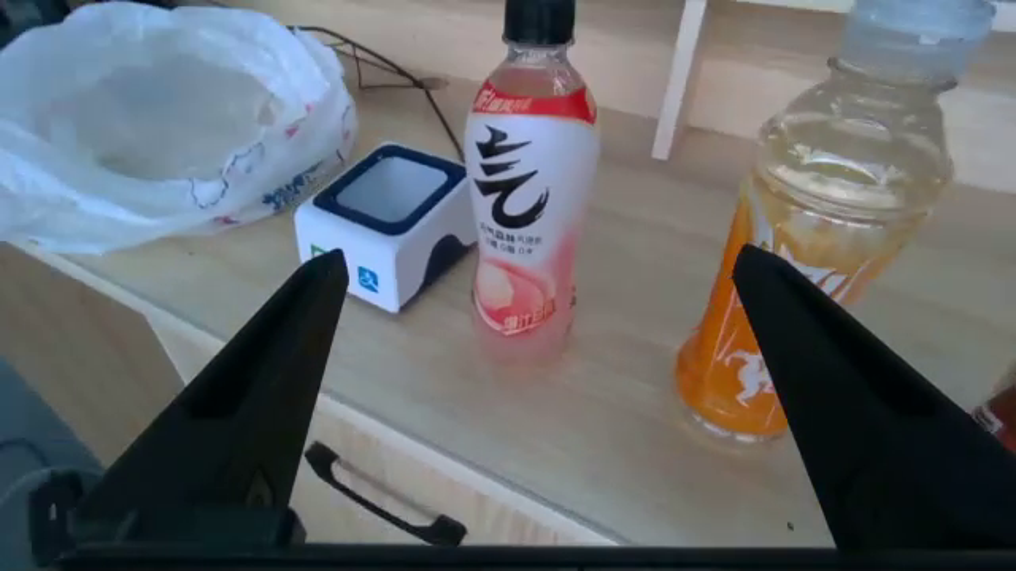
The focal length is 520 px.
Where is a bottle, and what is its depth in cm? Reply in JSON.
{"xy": [848, 180], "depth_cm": 19.5}
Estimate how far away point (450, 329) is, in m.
0.36
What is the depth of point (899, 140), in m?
0.19
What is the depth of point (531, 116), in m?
0.22
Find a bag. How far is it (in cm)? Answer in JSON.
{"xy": [178, 111], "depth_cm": 57.4}
